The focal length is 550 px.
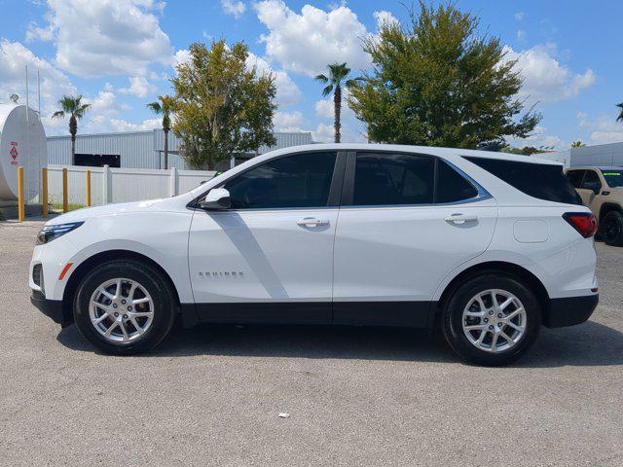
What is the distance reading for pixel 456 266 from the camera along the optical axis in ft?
14.3

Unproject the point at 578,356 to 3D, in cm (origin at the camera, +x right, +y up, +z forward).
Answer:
(237, -109, 484)

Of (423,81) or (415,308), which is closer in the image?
(415,308)

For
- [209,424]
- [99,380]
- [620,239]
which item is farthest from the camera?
[620,239]

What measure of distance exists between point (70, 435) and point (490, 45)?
19.8 meters

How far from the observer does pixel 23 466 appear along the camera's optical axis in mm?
2812

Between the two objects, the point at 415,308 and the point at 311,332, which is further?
the point at 311,332

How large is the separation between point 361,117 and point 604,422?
1834 cm

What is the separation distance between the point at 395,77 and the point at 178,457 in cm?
1906

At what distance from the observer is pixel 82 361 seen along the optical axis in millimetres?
4371

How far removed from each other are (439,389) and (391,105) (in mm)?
17192

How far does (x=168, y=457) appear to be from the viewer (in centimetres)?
294

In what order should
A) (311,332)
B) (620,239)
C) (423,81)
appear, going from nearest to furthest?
(311,332) → (620,239) → (423,81)

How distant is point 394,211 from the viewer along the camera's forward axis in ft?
14.4

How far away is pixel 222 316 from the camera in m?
4.45

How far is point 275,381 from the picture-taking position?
13.2 feet

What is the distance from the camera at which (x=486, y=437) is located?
3260 millimetres

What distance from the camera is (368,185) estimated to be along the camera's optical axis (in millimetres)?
4508

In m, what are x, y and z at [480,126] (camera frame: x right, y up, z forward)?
(6.31, 3.98, 20.39)

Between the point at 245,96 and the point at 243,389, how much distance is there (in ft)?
83.0

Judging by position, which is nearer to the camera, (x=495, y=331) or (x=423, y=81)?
(x=495, y=331)

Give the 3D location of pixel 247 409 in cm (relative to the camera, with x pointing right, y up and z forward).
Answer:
(-42, -114, 356)

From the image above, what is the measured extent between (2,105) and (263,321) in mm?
14839
